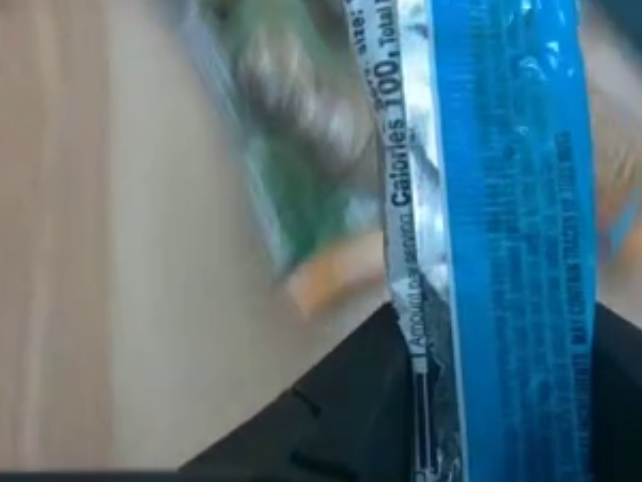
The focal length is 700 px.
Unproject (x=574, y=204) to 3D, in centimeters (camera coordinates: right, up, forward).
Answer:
(3.2, 0.5, 8.3)

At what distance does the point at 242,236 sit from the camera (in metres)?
0.173

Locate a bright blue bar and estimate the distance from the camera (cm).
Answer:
[486, 142], 8.3 cm

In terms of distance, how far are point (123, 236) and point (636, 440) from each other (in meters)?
0.127

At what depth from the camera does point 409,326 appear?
86 millimetres

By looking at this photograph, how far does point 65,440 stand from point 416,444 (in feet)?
0.305

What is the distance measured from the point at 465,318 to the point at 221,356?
0.300ft

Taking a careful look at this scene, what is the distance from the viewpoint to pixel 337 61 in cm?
17.8

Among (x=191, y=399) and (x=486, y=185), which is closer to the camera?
(x=486, y=185)

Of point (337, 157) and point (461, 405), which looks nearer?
point (461, 405)

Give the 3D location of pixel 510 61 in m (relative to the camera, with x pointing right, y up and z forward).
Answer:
(0.024, 0.023, 0.085)

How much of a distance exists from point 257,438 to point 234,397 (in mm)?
96

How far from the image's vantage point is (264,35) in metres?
0.175

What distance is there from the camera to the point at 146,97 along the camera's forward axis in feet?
0.597

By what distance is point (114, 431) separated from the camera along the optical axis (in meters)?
0.154

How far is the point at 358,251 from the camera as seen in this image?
16.5 centimetres

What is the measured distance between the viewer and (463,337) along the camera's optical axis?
0.082 meters

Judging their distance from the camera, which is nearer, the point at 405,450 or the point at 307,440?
the point at 307,440
